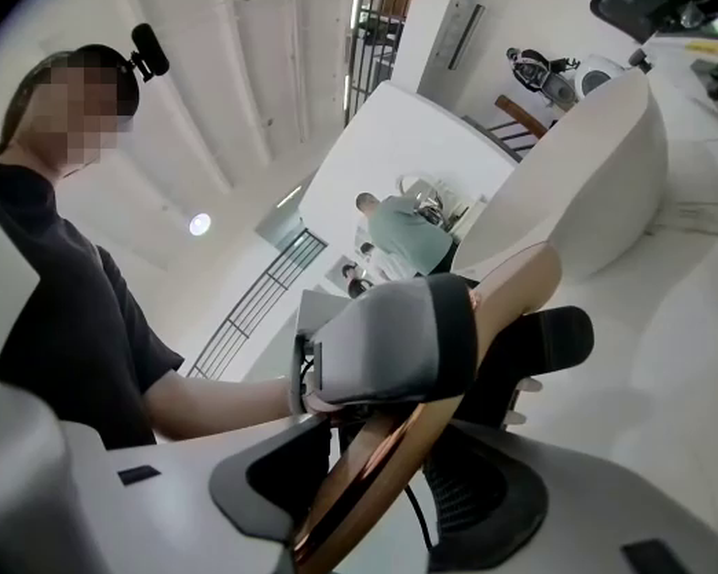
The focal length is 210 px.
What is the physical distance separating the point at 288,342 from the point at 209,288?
257.1cm

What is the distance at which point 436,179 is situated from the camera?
1.91m

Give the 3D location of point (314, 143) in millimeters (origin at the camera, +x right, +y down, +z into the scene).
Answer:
(-1540, -4804, 6384)

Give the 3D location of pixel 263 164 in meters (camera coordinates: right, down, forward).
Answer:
(-3.031, -3.905, 5.992)

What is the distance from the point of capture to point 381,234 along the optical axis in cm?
191.0

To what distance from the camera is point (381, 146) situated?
80.18 inches

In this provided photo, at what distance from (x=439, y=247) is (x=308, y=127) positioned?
671.7 cm

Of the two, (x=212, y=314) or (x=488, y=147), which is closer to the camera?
(x=488, y=147)

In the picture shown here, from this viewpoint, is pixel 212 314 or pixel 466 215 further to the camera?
pixel 212 314

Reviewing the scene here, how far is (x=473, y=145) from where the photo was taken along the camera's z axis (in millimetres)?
1413

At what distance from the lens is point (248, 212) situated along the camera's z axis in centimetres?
564.2

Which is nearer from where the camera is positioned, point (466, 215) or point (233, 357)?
point (466, 215)

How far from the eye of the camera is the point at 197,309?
470.5 cm

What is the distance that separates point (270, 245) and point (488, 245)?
5841mm

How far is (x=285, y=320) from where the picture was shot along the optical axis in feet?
15.82

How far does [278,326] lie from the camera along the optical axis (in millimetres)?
4766

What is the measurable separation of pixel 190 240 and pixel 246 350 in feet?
11.78

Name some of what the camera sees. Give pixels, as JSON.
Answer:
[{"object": "handle", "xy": [506, 299]}]
